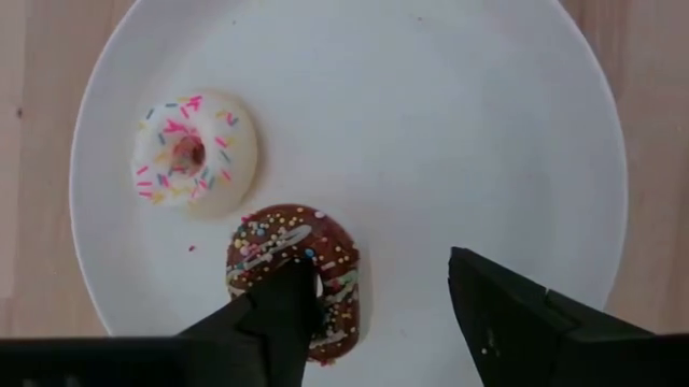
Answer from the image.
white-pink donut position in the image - 194,153
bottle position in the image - no bottle in view
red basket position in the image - not in the image
